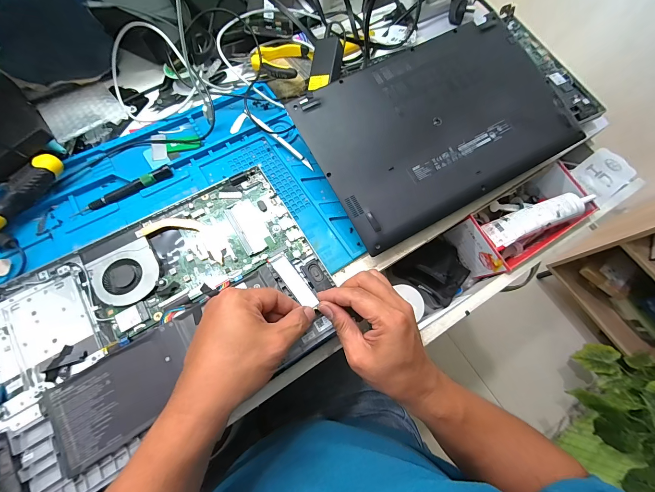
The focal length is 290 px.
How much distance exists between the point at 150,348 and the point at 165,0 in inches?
22.82

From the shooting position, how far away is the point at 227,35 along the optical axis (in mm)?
436

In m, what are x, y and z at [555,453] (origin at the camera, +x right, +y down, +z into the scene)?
(0.247, 0.225, 0.312)

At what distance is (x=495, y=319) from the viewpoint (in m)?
1.119

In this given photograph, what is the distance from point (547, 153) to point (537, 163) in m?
0.020

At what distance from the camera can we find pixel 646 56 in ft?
3.152

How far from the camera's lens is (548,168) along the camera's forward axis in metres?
0.446

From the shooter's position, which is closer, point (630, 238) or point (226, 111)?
point (226, 111)

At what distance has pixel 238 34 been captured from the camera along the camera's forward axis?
0.442 meters

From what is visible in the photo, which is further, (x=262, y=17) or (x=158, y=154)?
(x=262, y=17)

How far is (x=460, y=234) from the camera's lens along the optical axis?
0.438 m

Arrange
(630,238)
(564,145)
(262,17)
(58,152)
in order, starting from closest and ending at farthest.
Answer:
1. (58,152)
2. (564,145)
3. (262,17)
4. (630,238)

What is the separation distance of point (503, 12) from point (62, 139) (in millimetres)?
736

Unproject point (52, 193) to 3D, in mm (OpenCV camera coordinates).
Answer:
(-355, -67, 371)

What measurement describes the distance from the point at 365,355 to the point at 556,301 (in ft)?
3.995

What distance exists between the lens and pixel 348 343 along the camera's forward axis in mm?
291

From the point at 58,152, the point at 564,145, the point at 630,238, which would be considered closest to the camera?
the point at 58,152

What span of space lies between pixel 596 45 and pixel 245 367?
1.658 meters

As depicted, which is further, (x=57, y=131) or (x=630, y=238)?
(x=630, y=238)

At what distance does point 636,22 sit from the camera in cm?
97.3

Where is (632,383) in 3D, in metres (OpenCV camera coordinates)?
(0.886, 0.400, 0.838)

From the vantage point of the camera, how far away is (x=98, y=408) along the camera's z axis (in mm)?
283

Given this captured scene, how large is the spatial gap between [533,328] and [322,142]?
1.178 meters
